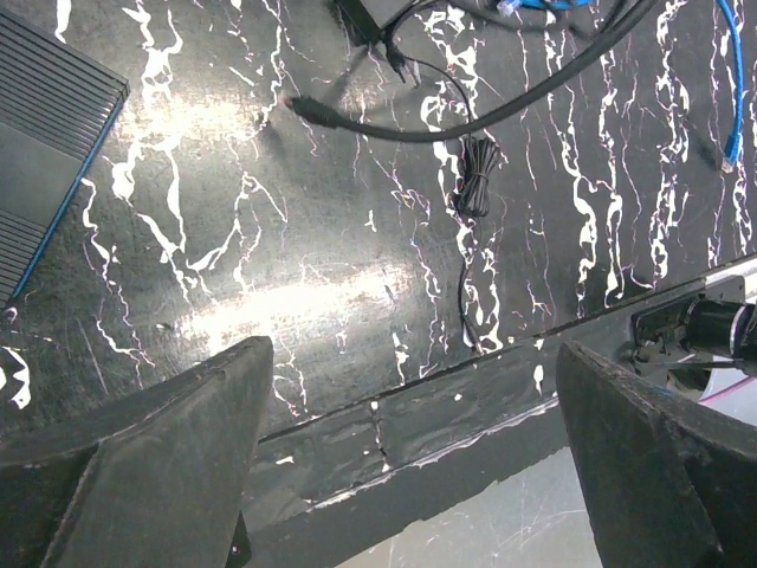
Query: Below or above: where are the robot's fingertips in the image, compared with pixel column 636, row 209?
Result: below
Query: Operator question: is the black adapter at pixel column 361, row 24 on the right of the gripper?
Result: no
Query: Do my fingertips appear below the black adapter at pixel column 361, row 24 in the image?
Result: yes
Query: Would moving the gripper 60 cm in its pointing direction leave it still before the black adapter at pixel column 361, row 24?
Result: no
